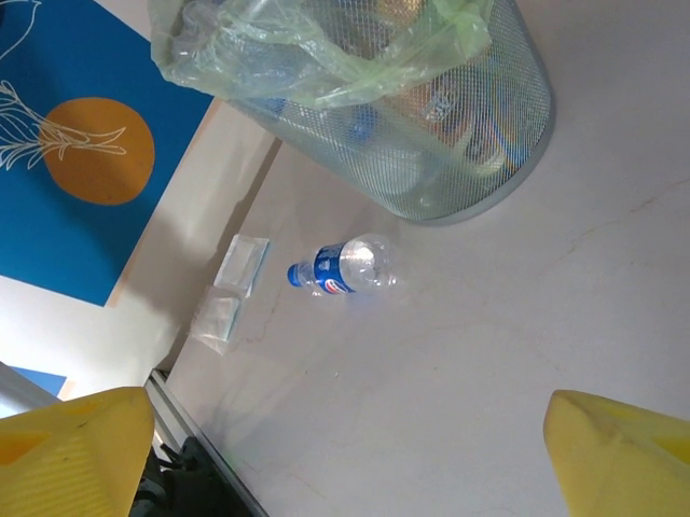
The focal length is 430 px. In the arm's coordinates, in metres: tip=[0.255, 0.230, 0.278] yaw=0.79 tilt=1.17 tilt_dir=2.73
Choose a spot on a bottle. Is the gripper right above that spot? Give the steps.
Bottle: at (358, 264)
Spot straight below the gripper: (622, 486)
Error right in the picture ≈ -0.169 m
Error up in the picture ≈ 0.207 m
Picture right, in the arm's axes = (cos(yaw), sin(yaw)) = (cos(0.79), sin(0.79)) = (0.704, 0.710)
Picture up, in the arm's axes = (-sin(yaw), cos(yaw)) = (-0.710, 0.704)
Move = error right × picture right + error up × picture up = -0.169 × (0.704, 0.710) + 0.207 × (-0.710, 0.704) = (-0.266, 0.026) m
New position = tip + move = (0.255, 0.230) + (-0.266, 0.026) = (-0.011, 0.256) m
Length of the move = √((-0.266)² + 0.026²) = 0.267 m
Lined up (within 0.02 m)? 0.267 ≥ 0.02, so no
